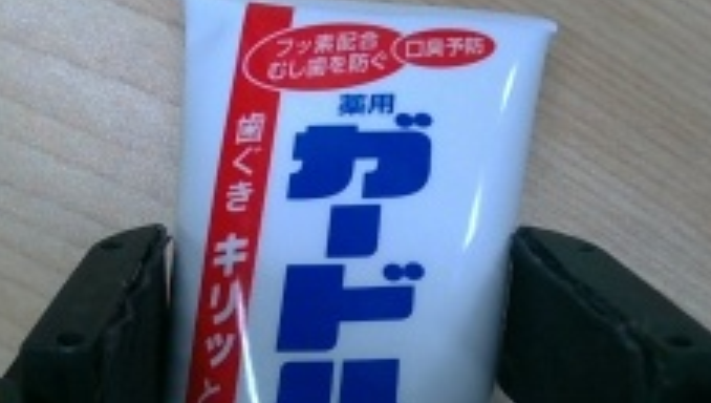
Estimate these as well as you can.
Quick one: depth of the toothpaste tube near column 353, row 329? [centimeters] Tell me briefly.
Answer:
8.2 centimetres.
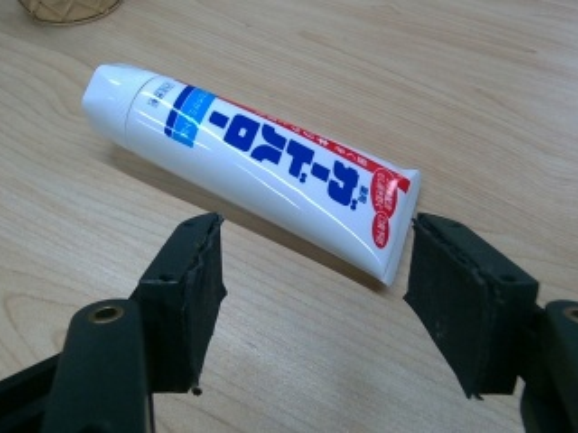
Quick one: depth of the white toothpaste tube near column 253, row 166? [centimeters] Tell me briefly.
Answer:
16.1 centimetres.
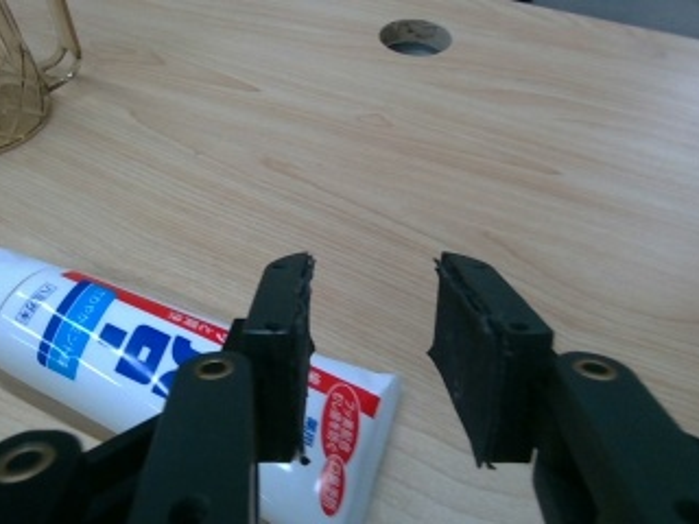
Quick one: depth of the point at column 538, row 241? [centimeters] Tell me briefly.
Answer:
21.9 centimetres.
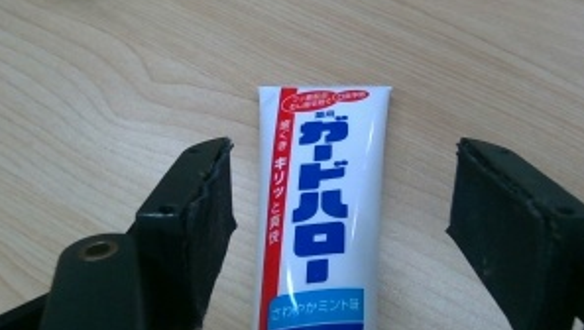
Quick one: depth of the point at column 463, row 114? [centimeters] Tell me briefly.
Answer:
19.5 centimetres.
